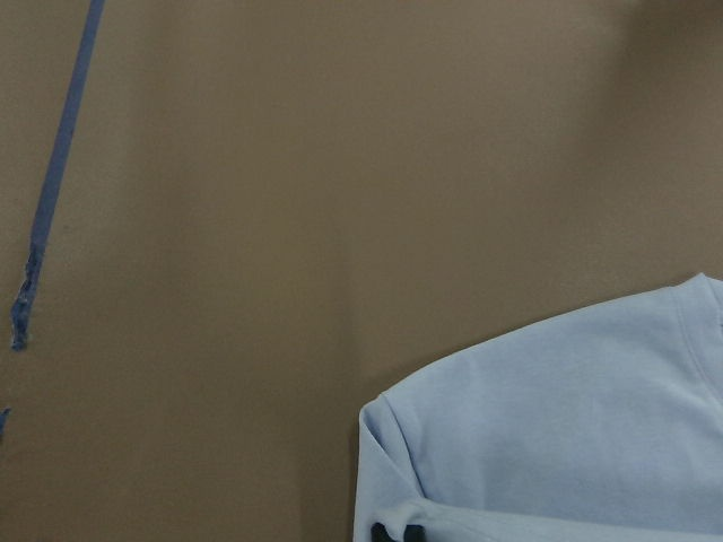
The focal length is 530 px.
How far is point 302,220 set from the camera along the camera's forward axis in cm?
27.8

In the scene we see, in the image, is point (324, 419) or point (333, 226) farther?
point (333, 226)

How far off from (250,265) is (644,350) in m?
0.20

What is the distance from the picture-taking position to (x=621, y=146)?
0.941ft

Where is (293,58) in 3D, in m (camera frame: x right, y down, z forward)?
(-0.042, -0.131, 0.318)

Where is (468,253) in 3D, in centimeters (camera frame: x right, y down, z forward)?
(5.4, -1.1, 26.7)

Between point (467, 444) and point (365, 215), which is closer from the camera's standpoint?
point (467, 444)

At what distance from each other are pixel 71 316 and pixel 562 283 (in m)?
0.24

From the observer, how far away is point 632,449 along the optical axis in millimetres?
229

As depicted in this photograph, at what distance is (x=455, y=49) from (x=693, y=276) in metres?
0.18

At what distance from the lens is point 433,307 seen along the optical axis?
258 mm

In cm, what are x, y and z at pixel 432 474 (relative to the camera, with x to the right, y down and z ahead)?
(3.0, 8.7, 22.8)

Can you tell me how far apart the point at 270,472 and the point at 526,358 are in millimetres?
128

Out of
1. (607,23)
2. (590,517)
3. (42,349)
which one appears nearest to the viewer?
(590,517)

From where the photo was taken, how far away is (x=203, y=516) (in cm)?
22.6

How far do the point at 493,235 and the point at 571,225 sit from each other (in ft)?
0.13

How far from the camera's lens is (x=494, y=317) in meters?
0.26

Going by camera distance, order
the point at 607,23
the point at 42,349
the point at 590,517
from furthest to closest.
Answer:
the point at 607,23 → the point at 42,349 → the point at 590,517

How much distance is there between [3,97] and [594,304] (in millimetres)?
356

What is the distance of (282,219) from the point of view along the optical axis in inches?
10.96

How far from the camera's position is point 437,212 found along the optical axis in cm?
27.7

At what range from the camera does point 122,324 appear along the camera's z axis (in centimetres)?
26.0
